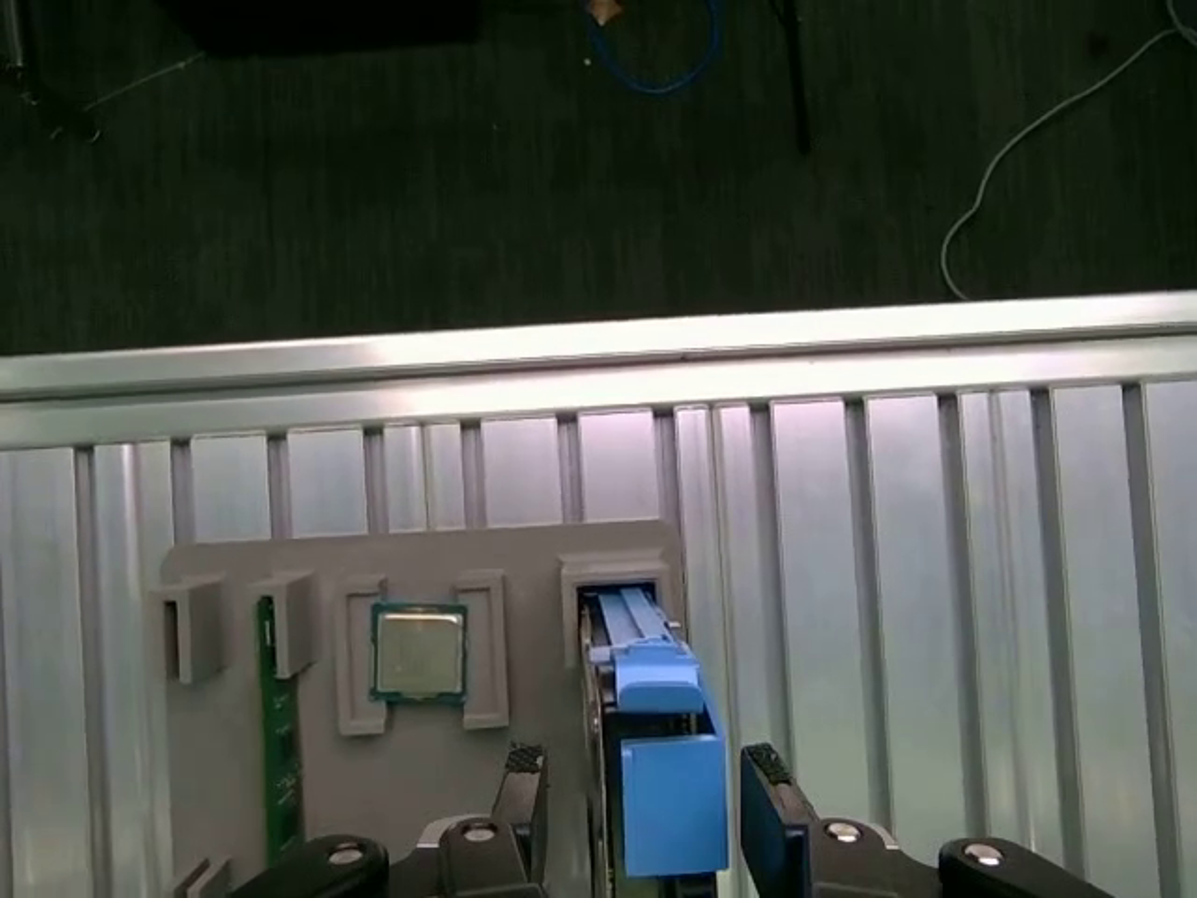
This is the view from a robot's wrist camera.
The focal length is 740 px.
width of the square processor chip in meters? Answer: 0.035 metres
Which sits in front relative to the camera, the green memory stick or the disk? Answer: the disk
